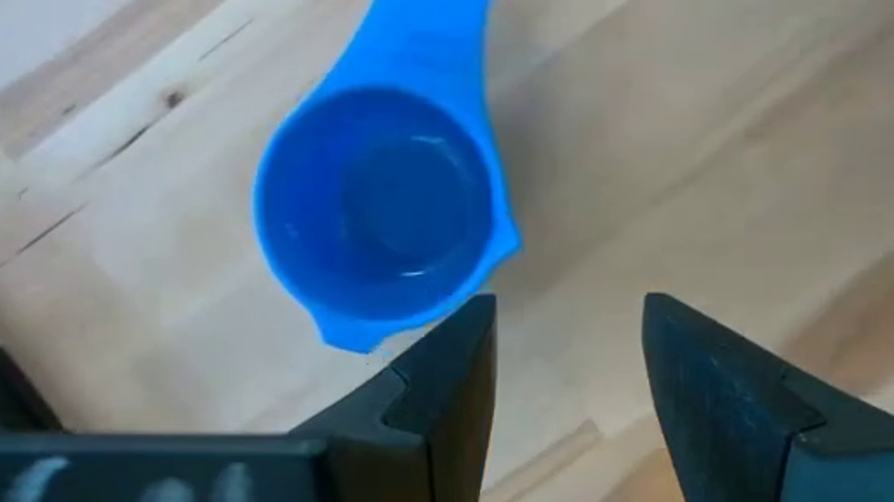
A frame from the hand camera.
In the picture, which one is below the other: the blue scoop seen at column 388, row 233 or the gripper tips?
In the picture, the gripper tips are below the blue scoop seen at column 388, row 233.
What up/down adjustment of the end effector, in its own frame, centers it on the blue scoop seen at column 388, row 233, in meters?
Shift 0.021 m down.
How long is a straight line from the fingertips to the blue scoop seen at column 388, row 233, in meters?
I estimate 0.123 m.
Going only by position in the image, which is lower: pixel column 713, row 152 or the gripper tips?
In the image, the gripper tips appear lower than pixel column 713, row 152.
